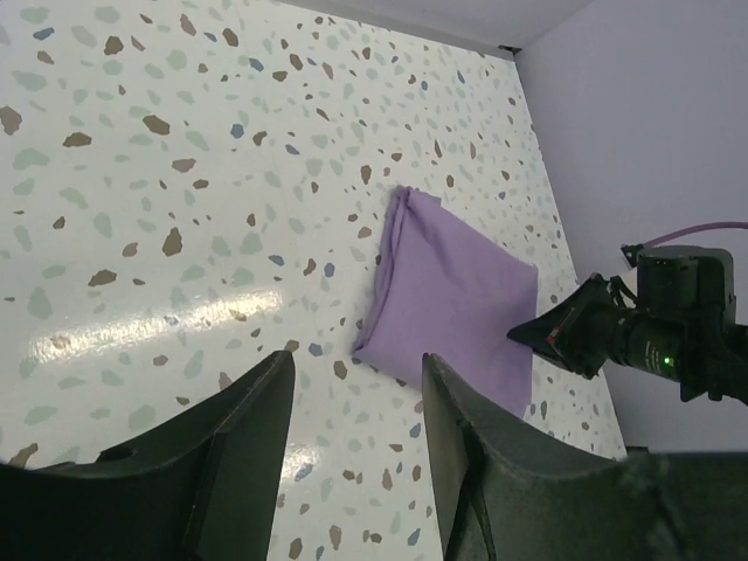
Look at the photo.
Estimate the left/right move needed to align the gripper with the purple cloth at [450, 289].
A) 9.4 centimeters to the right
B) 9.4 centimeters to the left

A

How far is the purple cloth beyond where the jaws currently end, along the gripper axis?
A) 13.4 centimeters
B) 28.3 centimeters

B

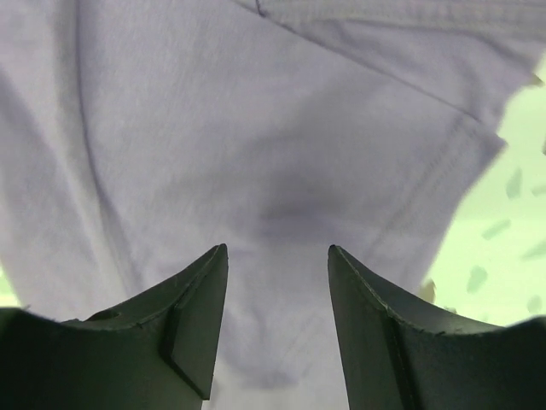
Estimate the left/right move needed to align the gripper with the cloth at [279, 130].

0.1 centimeters to the right

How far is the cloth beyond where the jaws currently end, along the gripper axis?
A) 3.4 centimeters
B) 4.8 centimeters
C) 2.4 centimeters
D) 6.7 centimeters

B

